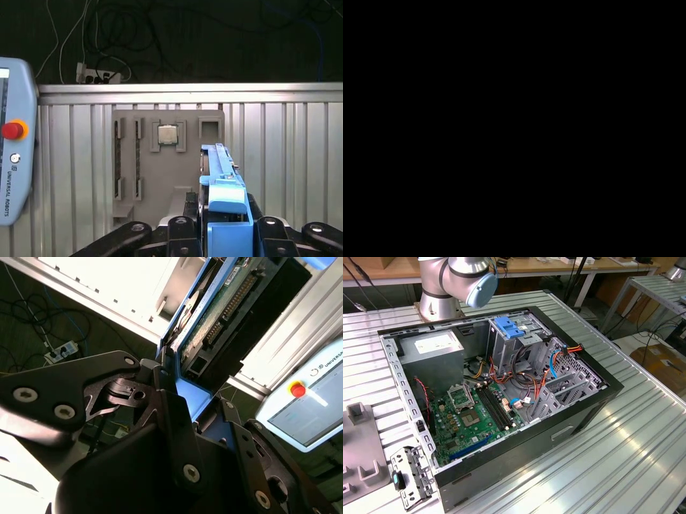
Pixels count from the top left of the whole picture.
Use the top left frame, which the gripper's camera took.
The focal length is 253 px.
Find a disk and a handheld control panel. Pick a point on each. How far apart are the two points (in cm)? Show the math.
Disk: pixel (219, 167), depth ≈ 17.3 cm
Handheld control panel: pixel (15, 148), depth ≈ 43.1 cm
Gap in the image plane ≈ 33.8 cm
Depth gap = 43.1 - 17.3 = 25.8 cm
Total distance = sqrt(gap in the image plane^2 + depth gap^2) = sqrt(33.8^2 + 25.8^2) = 42.5 cm
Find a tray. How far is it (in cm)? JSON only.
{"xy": [169, 174], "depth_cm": 46.2}
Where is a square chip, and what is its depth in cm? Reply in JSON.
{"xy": [168, 135], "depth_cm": 44.9}
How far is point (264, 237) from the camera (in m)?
0.10
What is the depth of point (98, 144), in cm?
46.8
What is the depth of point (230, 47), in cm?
129.2
